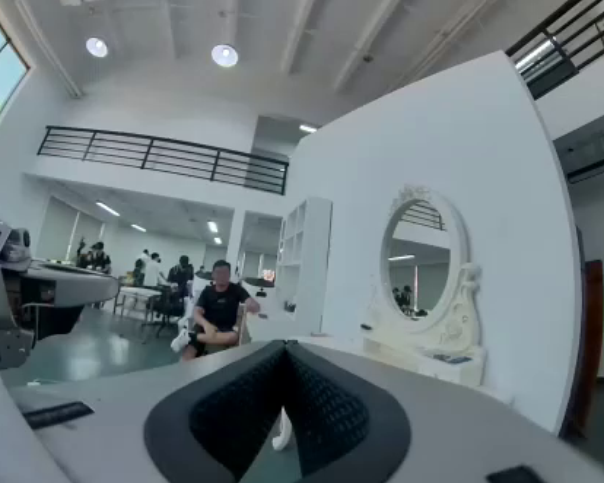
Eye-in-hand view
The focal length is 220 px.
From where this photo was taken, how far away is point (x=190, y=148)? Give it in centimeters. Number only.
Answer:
405.2
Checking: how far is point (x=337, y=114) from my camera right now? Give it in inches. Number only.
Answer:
203.2
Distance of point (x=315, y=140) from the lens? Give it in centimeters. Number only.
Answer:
290.3
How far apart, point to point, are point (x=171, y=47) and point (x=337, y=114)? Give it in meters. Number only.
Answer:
4.446
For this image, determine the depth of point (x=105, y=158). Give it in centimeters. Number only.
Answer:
339.4
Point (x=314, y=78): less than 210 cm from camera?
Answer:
no
